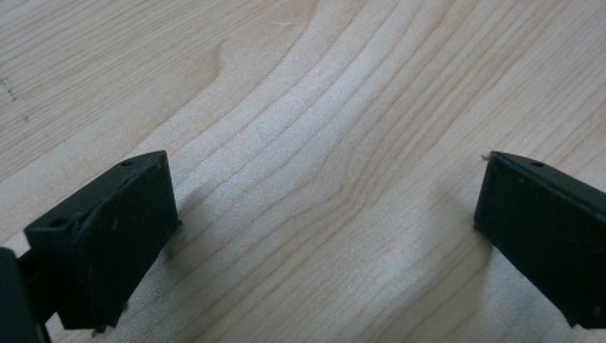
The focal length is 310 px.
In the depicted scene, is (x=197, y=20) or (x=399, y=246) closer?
(x=399, y=246)

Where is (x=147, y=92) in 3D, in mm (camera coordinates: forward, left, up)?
(113, 57, 29)

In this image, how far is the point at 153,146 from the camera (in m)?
0.105

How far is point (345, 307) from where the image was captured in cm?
8.7

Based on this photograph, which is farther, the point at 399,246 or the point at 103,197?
the point at 399,246

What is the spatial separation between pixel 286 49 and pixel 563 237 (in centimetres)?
10.3

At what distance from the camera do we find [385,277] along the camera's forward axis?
0.295 ft

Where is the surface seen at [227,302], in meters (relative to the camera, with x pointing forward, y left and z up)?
(0.088, 0.021, -0.037)

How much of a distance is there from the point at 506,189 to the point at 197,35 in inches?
4.70

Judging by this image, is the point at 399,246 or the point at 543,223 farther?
the point at 399,246

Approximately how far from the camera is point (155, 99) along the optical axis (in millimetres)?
112

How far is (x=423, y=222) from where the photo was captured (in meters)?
0.096

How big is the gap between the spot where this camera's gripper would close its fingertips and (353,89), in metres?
0.038

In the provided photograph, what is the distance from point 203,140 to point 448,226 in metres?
0.084

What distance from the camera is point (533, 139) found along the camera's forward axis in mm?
107

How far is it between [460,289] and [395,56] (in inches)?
3.35

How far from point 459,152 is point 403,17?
62mm

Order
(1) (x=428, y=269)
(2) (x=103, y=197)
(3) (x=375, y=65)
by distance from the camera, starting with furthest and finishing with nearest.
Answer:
(3) (x=375, y=65) → (1) (x=428, y=269) → (2) (x=103, y=197)

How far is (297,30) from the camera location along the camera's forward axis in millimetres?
124

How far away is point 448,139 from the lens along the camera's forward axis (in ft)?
0.349

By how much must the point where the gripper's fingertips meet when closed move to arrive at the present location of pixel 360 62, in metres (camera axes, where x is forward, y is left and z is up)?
(0.006, -0.012, 0.048)

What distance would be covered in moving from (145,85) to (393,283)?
4.32 inches

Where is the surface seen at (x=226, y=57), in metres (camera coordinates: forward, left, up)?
(0.119, 0.029, 0.044)

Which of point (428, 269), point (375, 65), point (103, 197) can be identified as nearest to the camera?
point (103, 197)

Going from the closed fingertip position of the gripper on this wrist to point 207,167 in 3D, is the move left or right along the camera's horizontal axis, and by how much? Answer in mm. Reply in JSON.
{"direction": "left", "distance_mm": 42}

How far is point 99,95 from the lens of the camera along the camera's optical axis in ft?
0.370

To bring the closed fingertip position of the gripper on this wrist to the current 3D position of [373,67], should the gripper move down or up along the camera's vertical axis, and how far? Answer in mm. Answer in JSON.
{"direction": "up", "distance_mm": 46}
